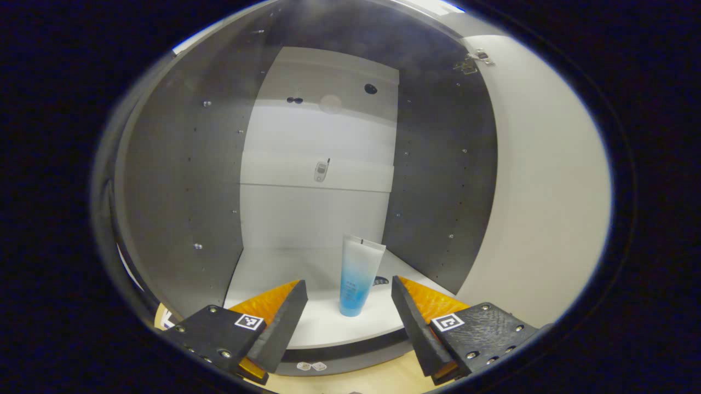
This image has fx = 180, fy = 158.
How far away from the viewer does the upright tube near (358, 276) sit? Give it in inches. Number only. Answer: 6.7
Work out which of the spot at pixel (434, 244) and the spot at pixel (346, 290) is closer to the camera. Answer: spot at pixel (346, 290)
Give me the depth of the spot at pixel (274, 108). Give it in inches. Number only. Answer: 11.9
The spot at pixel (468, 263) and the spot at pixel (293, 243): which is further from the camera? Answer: spot at pixel (293, 243)
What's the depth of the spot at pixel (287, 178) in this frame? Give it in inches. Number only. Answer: 13.3
